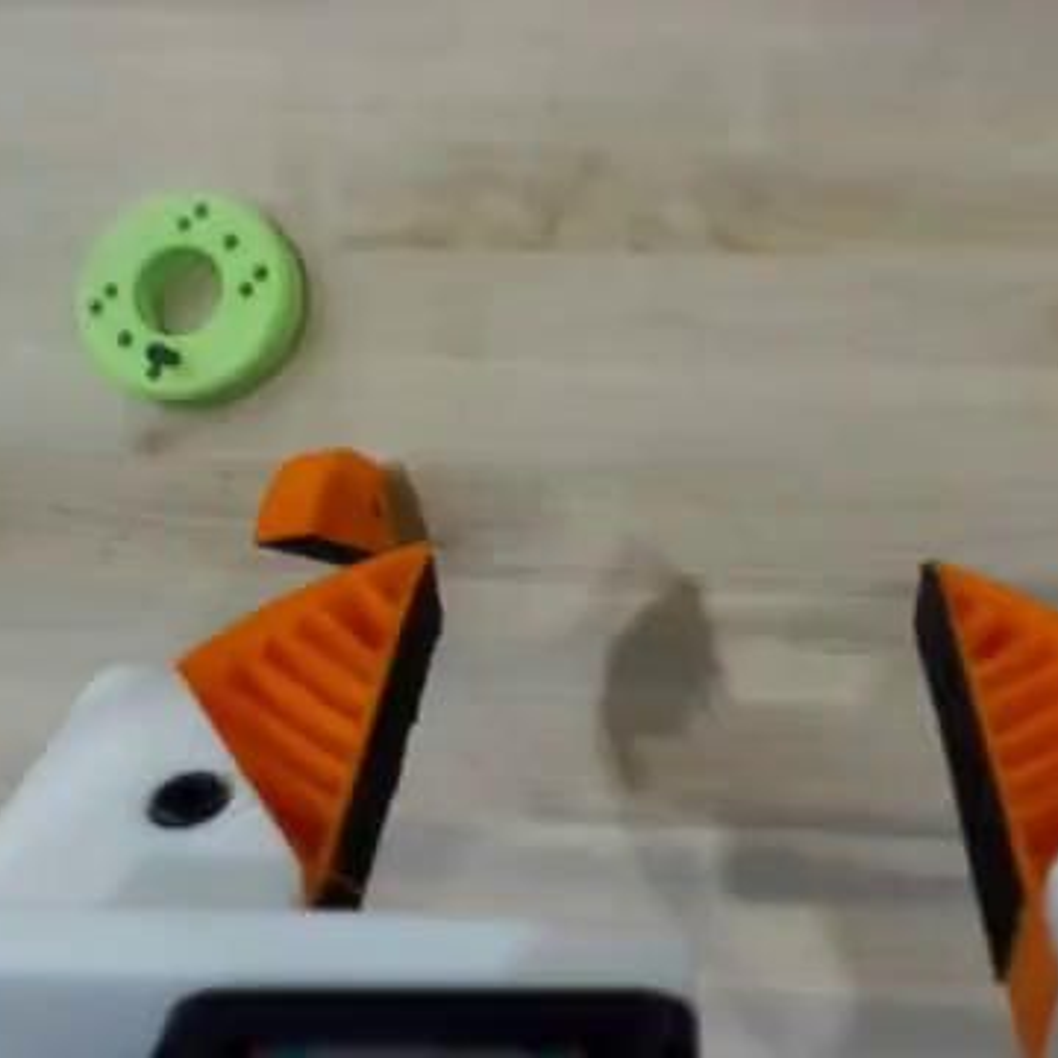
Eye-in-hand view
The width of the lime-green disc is 0.092 m.
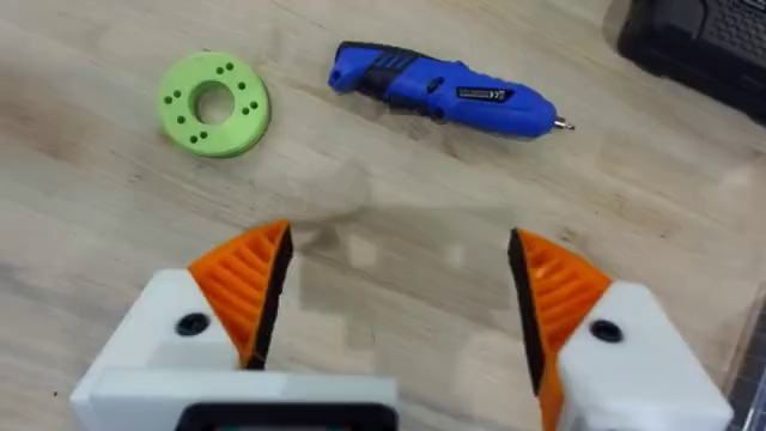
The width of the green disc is 0.090 m.
